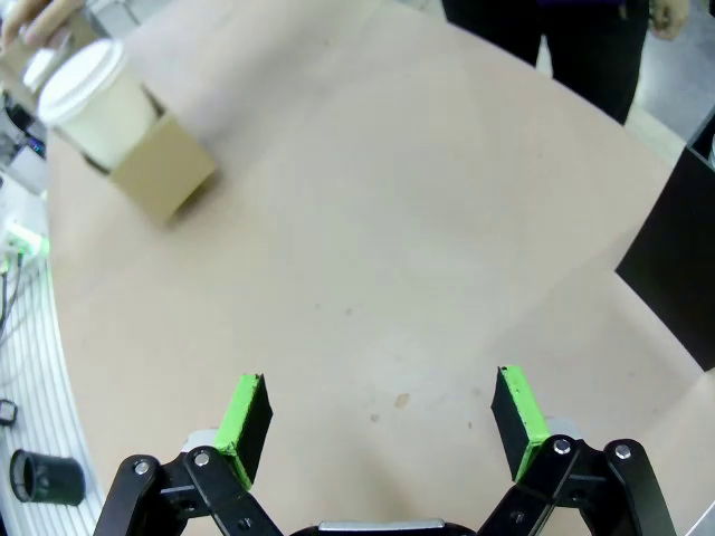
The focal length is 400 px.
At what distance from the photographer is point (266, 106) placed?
0.440 meters

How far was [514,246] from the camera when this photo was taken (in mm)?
294

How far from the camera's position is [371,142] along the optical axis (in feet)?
1.221

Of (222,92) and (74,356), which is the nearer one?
(74,356)

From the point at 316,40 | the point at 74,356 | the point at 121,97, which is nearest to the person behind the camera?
the point at 121,97

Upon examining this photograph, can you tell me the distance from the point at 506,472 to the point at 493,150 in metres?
0.261

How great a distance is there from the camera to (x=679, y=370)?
22.1 cm

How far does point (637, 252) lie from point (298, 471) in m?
0.277

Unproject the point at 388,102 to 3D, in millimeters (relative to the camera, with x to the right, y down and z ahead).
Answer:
(32, -179, 390)

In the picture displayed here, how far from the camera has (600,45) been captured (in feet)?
1.347

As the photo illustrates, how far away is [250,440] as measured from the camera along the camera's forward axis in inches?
4.42

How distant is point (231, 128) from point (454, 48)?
27.3 centimetres

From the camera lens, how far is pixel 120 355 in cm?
35.1

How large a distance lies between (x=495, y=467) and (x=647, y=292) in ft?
0.530

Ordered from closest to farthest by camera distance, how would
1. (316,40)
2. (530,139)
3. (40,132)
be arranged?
(530,139)
(316,40)
(40,132)

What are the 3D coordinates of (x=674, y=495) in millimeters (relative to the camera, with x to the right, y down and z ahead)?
(217, 150, 187)

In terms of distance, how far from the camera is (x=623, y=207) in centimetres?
28.0

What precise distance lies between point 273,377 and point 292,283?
0.079 m

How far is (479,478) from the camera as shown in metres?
0.234

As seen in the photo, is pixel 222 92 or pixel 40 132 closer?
pixel 222 92

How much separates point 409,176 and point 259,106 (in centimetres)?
22.0

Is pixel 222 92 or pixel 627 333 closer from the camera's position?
pixel 627 333

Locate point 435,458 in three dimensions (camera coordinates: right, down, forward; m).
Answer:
(0.051, 0.120, 0.248)
